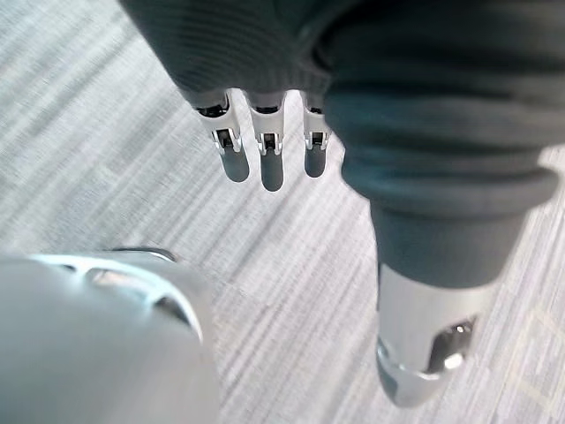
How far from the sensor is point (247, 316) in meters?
0.530

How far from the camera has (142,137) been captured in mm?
471

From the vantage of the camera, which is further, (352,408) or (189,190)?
(352,408)

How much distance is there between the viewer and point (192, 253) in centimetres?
49.2

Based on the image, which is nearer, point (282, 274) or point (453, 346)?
point (453, 346)

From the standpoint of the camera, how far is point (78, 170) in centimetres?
43.3

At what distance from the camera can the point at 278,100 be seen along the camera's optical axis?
0.107 meters

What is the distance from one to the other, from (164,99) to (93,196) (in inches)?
8.30

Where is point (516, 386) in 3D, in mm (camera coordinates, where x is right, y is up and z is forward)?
(839, -628, 982)

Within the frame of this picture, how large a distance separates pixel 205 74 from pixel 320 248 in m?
0.545

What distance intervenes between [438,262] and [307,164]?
0.410 feet

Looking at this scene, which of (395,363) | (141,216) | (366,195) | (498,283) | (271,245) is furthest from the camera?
(498,283)

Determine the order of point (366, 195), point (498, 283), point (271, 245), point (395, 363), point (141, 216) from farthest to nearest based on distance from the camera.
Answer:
point (498, 283)
point (271, 245)
point (141, 216)
point (395, 363)
point (366, 195)

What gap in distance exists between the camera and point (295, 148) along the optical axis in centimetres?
58.1

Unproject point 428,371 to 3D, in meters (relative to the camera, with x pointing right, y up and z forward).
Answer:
(0.044, -0.049, 0.085)

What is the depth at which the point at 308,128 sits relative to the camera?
0.133 meters

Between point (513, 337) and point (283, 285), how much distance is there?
0.968 meters

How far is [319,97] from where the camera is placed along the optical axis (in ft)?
0.290

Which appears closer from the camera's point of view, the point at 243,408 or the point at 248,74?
the point at 248,74

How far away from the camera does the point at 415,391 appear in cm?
9.3

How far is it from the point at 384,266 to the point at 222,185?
1.596ft

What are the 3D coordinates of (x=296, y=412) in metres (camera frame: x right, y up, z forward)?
(0.011, -0.417, 0.572)

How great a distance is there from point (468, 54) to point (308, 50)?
0.030 meters
